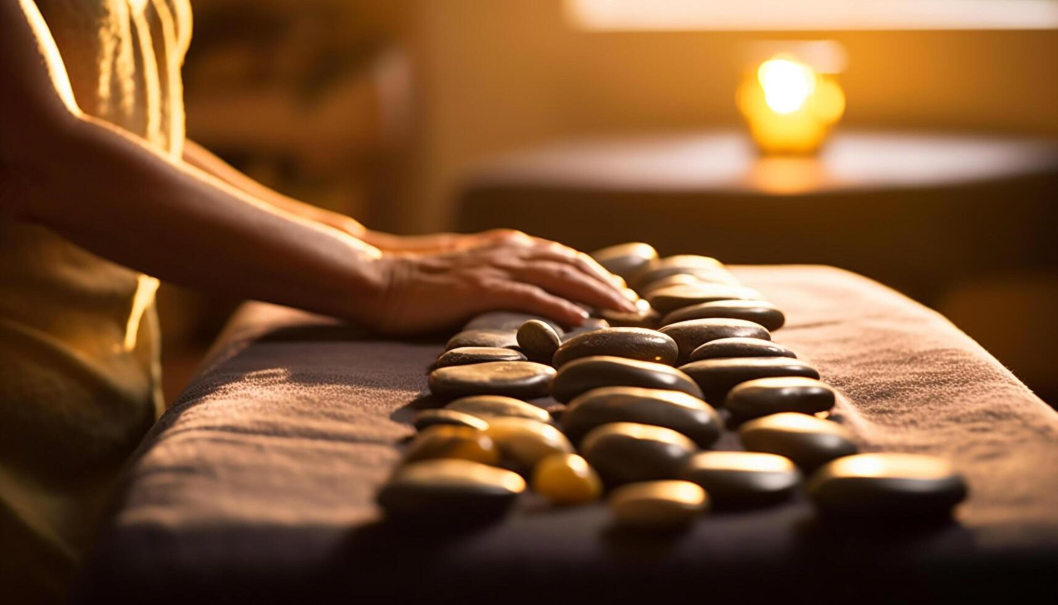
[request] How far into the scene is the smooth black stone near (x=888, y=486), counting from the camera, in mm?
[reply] 904 millimetres
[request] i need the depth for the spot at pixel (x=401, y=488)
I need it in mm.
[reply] 908 millimetres
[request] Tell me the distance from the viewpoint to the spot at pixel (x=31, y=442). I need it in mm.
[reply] 1251 millimetres
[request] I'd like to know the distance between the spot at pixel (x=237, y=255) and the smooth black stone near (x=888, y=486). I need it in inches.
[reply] 20.7 inches
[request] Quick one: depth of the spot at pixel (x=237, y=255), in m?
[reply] 1.217 metres
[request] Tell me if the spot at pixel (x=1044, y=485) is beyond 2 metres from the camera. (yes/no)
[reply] No
